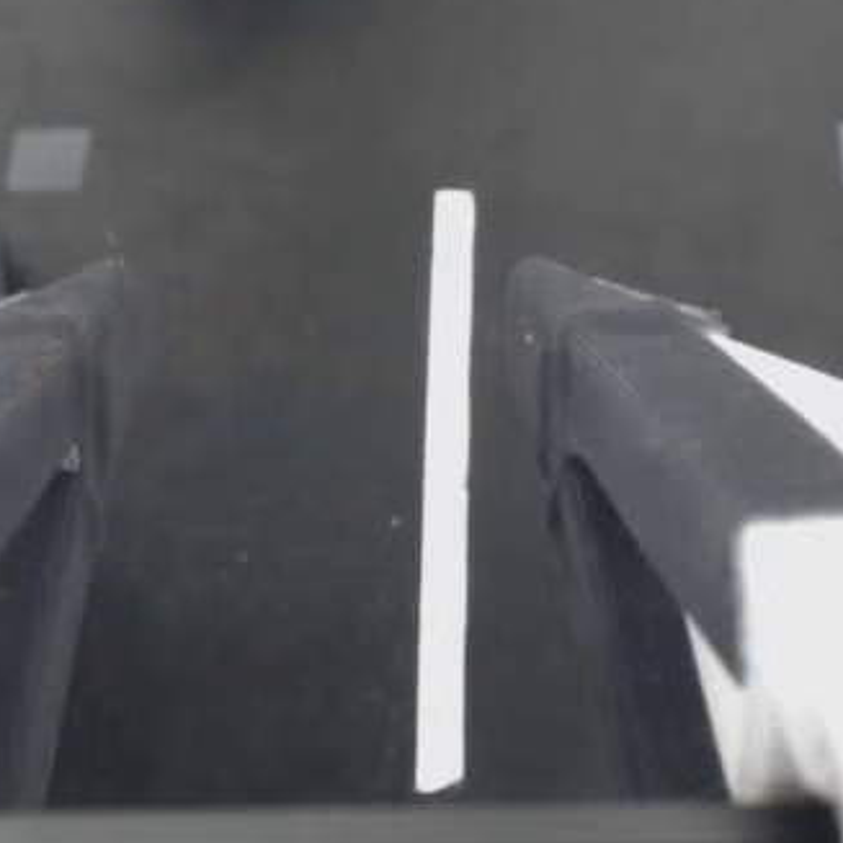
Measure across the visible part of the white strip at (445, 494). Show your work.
Real size ~ 14.4 cm
Edge pixels: (438, 790), (454, 192)
Size in pixels = sqrt((454 - 438)**2 + (790 - 192)**2) = 598 px
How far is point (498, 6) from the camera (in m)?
0.44
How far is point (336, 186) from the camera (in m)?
0.42
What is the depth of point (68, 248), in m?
0.42
